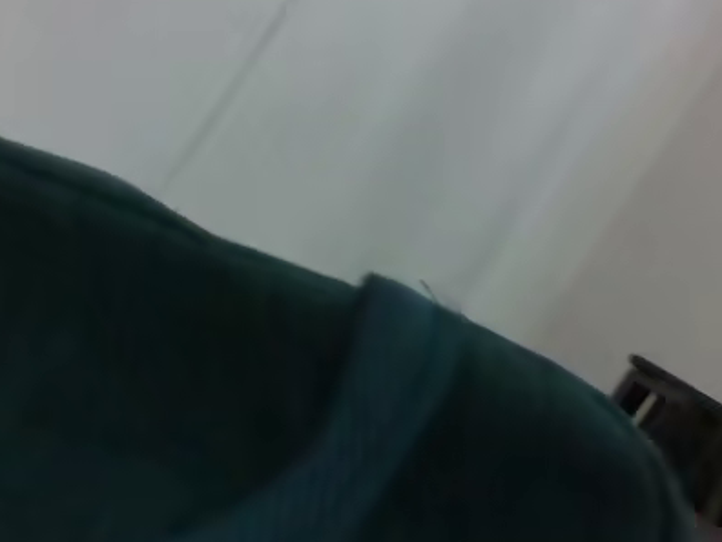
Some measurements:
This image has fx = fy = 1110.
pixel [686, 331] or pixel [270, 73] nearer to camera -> Pretty sure it's pixel [270, 73].
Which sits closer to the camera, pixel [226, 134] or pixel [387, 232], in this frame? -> Pixel [226, 134].
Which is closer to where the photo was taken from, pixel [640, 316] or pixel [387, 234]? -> Pixel [387, 234] is nearer the lens.
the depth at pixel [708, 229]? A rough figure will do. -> Maybe 1.55 meters.
